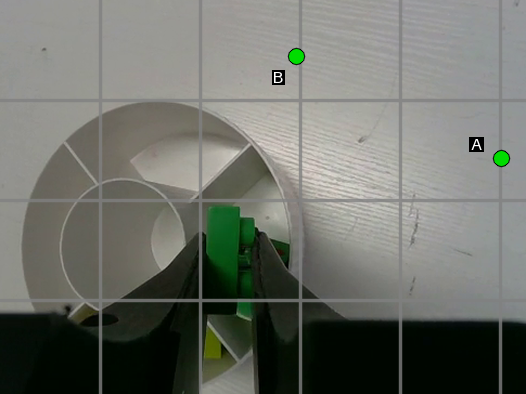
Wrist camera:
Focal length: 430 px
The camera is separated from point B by 0.300 m.
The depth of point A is 0.271 m.
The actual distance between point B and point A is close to 0.150 m.
